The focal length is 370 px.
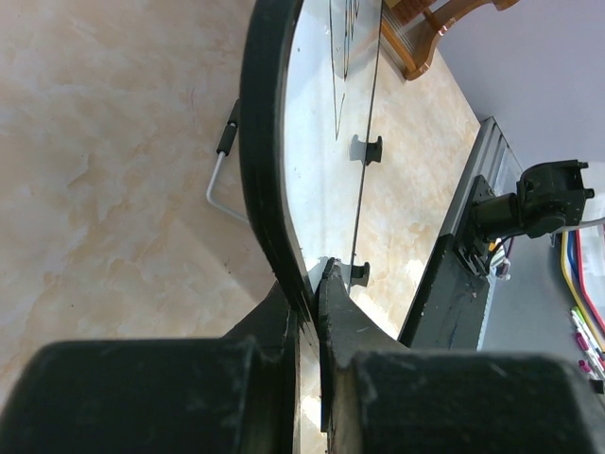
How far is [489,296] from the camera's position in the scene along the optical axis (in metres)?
0.554

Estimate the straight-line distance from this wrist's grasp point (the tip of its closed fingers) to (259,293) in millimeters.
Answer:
156

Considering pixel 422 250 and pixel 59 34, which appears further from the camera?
pixel 422 250

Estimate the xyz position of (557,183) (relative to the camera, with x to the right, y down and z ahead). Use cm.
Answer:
(32.2, -5.6, 47.1)

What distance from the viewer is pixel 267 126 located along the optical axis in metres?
0.065

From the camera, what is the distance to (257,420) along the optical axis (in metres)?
0.042

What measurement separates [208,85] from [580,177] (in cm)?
45.9

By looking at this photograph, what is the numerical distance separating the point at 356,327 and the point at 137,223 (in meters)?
0.206

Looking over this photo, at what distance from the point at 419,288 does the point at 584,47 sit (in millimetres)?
543

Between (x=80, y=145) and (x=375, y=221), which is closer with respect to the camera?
(x=80, y=145)

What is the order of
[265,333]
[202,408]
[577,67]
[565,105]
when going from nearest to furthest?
[202,408] < [265,333] < [577,67] < [565,105]

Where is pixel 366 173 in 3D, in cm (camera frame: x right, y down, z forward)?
(6.9, -6.3, 43.3)

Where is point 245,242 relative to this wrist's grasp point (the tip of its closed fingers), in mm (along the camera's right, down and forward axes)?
(-51, -7, 150)

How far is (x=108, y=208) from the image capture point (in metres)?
0.236

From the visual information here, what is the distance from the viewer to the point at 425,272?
0.478 m

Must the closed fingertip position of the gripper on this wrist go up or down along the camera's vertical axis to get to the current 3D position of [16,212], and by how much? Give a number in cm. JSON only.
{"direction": "up", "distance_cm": 2.8}

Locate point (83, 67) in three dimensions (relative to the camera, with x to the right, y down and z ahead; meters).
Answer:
(-0.151, -0.108, 0.247)

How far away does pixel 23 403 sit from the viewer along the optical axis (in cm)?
3.2

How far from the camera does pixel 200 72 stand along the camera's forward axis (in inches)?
12.19

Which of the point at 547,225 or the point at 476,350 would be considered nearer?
the point at 476,350

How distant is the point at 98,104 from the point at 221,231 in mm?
121

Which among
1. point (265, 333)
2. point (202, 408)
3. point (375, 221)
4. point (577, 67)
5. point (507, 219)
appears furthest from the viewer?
point (577, 67)

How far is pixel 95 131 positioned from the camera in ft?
0.795

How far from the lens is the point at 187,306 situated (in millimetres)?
255

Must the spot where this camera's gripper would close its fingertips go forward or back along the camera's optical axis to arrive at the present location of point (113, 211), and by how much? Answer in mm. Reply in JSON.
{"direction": "forward", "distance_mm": 89}

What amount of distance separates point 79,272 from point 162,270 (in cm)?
4.9

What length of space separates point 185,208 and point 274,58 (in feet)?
0.739
